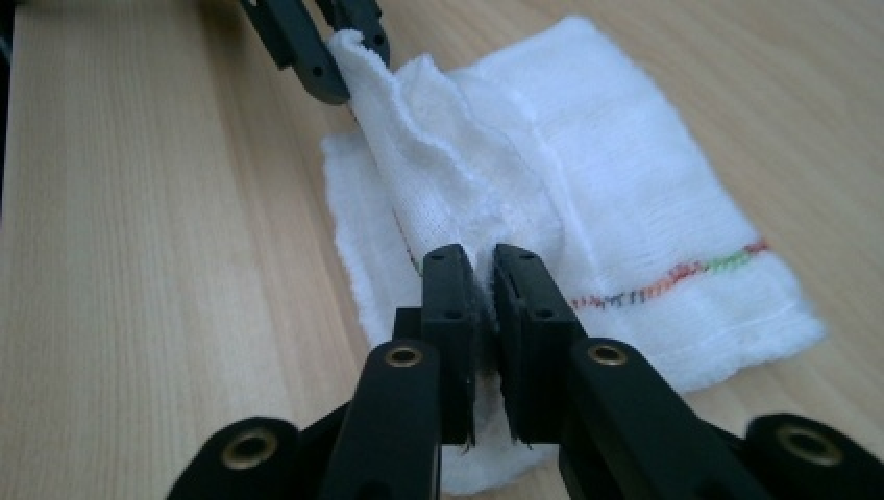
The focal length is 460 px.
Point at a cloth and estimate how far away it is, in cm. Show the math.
Pixel: (528, 151)
Edges: (337, 222), (728, 198)
Apparent size = √((728 − 337)² + (222 − 198)²) = 392 px
True size ≈ 12.7 cm
Depth = focal length × true size / apparent size = 460 × 12.7 / 392 = 14.9 cm
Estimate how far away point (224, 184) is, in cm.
17.7
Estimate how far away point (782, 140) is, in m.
0.198
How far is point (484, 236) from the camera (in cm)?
10.6
